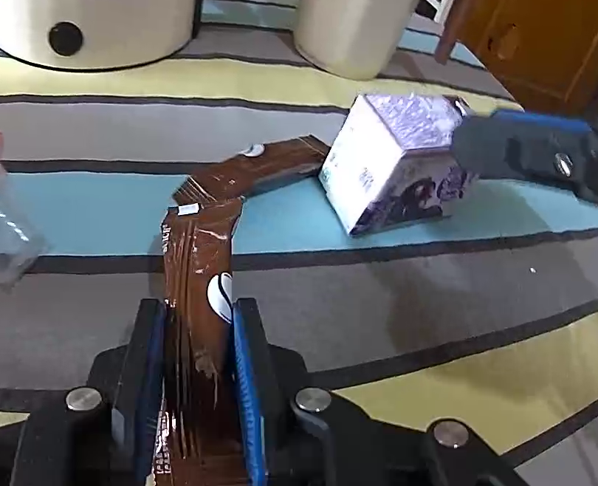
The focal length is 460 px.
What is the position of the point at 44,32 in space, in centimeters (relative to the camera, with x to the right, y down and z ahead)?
(-13.4, -11.4, 19.8)

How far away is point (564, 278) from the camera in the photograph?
235 millimetres

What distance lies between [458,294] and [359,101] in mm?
96

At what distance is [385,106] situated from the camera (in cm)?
17.6

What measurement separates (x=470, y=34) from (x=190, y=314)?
1.336 meters

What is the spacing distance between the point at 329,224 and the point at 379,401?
3.20 inches

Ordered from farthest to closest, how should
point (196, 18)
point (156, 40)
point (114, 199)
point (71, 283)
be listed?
point (196, 18) → point (156, 40) → point (114, 199) → point (71, 283)

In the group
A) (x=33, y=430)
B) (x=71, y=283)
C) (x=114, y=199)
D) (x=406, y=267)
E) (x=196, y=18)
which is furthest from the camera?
(x=196, y=18)

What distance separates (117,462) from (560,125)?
0.474ft

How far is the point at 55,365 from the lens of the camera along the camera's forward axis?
0.124 metres

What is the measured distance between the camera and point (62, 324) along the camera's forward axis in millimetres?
133

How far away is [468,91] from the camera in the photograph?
1.163 ft

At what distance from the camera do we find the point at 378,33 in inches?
10.83

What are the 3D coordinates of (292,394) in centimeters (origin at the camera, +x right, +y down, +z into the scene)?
(0.0, 3.0, 8.8)

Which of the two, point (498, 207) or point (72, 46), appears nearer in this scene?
point (72, 46)

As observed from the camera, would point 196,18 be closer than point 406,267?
No

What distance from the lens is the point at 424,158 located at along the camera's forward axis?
6.78 inches

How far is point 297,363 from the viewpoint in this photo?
0.100 metres

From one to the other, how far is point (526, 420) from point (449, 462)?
129mm

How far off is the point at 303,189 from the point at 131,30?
0.131m

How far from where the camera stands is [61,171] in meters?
0.172

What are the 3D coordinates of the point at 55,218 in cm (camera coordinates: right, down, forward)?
(-9.3, -0.8, 15.7)

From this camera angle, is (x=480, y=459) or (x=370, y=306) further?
(x=370, y=306)
